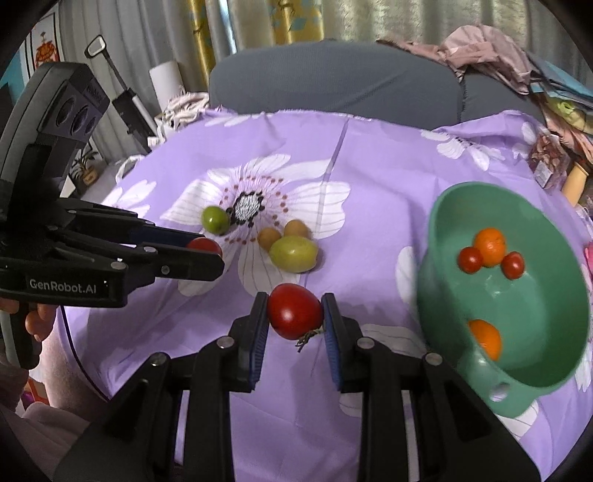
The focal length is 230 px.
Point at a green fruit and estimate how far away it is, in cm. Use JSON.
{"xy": [291, 253], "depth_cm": 20.2}
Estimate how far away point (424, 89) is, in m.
0.39
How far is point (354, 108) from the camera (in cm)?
49.1
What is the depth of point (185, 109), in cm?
61.5
